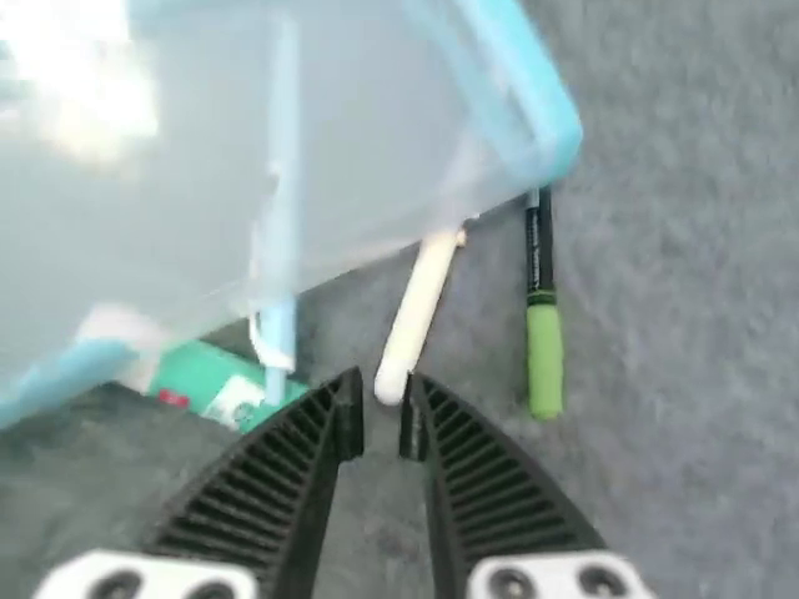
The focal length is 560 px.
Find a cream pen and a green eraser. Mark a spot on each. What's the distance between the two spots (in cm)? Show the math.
Cream pen: pixel (418, 306), depth ~ 19.8 cm
Green eraser: pixel (215, 388), depth ~ 17.1 cm
Gap across the image ~ 6.7 cm
Depth gap = 19.8 - 17.1 = 2.7 cm
Straight-line distance = sqrt(gap across the image**2 + depth gap**2) = sqrt(6.7**2 + 2.7**2) = 7.2 cm
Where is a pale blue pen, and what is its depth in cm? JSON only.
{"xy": [284, 187], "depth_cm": 19.6}
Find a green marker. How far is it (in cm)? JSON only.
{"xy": [539, 313], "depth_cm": 20.9}
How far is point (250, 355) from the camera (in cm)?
18.3
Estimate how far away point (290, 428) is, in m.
0.110
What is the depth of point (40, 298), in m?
0.167
